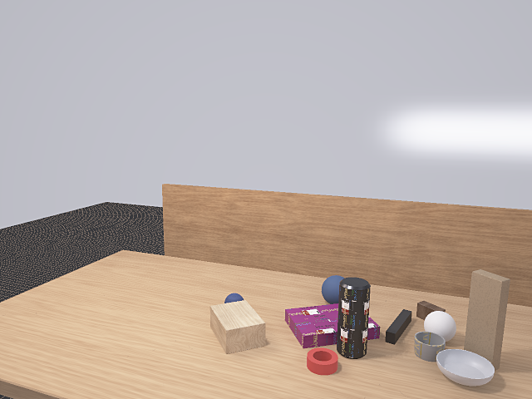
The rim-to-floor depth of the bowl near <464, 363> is 0.019 m.
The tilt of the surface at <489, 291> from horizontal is 90°.
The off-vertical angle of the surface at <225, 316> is 90°.
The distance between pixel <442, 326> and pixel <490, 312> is 0.103 m.
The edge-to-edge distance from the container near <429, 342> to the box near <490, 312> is 0.033 m.
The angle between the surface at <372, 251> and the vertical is 0°.
